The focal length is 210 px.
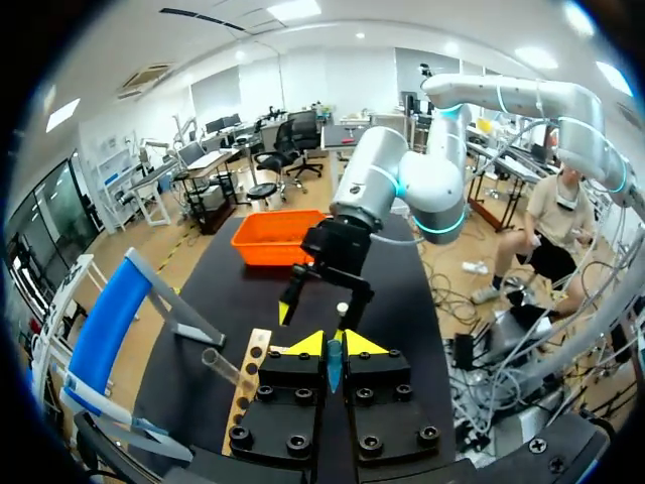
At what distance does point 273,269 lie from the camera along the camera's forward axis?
56.7 centimetres

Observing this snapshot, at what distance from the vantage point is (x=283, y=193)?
251.3 centimetres

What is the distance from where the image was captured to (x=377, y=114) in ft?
12.51

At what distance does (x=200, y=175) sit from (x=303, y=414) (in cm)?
196.1

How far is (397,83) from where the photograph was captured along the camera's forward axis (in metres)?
3.53

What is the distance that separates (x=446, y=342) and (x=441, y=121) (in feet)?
3.69

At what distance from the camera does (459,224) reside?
33.1cm

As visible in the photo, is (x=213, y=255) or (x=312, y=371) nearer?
(x=312, y=371)

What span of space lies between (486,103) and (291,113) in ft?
10.29

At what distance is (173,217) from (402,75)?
529.5 centimetres

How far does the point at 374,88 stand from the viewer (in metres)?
3.66

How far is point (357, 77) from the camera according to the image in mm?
3499

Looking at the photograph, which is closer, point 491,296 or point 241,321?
point 241,321

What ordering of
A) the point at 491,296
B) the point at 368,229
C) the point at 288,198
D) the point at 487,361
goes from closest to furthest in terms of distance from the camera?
1. the point at 368,229
2. the point at 487,361
3. the point at 491,296
4. the point at 288,198

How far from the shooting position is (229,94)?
3.77 meters

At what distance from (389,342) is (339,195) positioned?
29.9 cm

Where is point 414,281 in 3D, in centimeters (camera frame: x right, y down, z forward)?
(20.5, 7.3, 51.1)

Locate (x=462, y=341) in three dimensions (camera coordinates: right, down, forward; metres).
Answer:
(0.713, 0.491, 0.962)

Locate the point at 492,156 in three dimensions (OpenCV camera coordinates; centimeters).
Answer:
(165.9, -100.5, 161.5)

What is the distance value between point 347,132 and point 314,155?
1.84 metres

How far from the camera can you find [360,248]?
288mm

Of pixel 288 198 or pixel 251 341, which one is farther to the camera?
pixel 288 198

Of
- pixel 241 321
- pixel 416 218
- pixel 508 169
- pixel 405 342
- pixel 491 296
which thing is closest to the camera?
pixel 416 218
